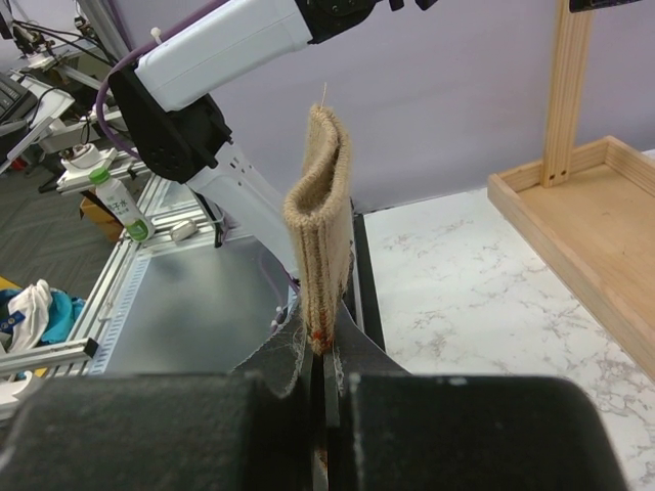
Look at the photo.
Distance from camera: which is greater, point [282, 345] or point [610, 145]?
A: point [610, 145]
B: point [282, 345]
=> A
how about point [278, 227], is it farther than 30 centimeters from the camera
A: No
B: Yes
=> B
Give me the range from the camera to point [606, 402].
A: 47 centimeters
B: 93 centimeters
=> A
